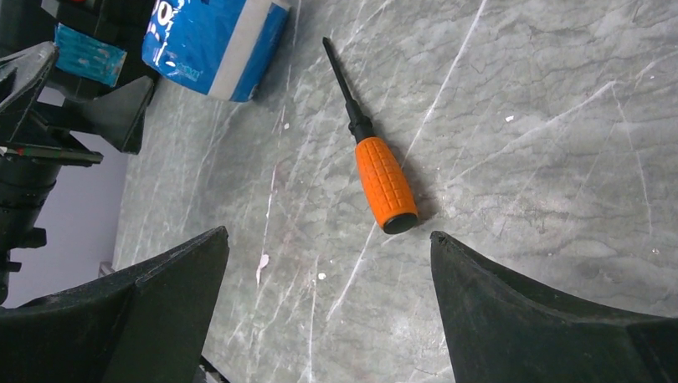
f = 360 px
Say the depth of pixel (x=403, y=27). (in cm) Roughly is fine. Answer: roughly 25 cm
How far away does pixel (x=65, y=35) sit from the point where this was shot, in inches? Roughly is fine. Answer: roughly 19 in
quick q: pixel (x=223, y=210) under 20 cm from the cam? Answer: no
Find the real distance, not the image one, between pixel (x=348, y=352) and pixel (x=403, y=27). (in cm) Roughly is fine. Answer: roughly 23 cm
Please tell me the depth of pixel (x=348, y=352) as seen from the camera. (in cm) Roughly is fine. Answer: roughly 25 cm
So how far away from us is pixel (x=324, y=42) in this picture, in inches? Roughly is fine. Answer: roughly 12 in
